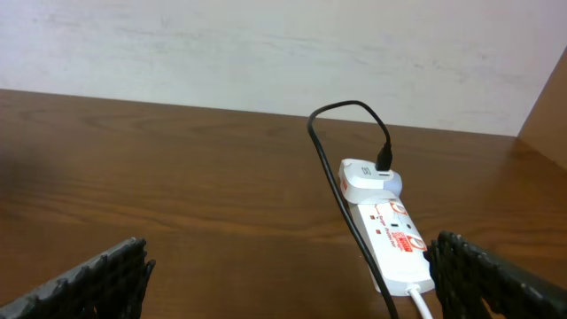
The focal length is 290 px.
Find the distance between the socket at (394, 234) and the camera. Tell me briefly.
The depth of the socket at (394, 234) is 31.3 cm.

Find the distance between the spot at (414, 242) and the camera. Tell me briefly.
The depth of the spot at (414, 242) is 30.5 cm.

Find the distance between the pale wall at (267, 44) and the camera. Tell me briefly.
The depth of the pale wall at (267, 44) is 54.4 cm.

